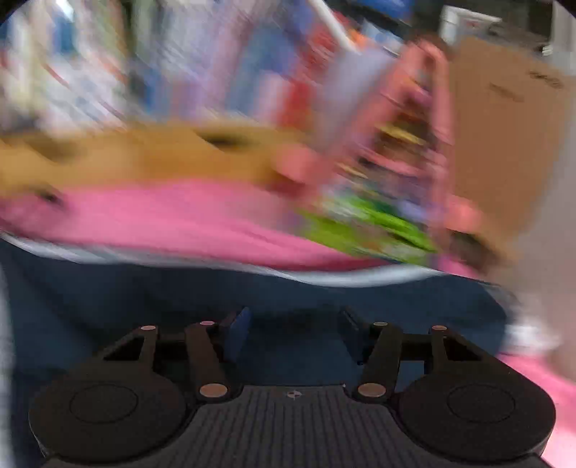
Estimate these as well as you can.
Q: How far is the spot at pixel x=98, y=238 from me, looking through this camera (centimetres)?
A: Depth: 22.2cm.
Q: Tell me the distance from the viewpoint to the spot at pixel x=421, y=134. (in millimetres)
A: 221mm, roughly.
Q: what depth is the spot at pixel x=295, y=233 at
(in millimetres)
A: The spot at pixel x=295, y=233 sits about 286mm away.
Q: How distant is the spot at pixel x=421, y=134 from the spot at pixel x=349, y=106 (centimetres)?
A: It comes to 9.4cm.
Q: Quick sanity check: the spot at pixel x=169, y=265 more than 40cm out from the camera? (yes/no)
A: No
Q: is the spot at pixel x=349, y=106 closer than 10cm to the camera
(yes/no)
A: No
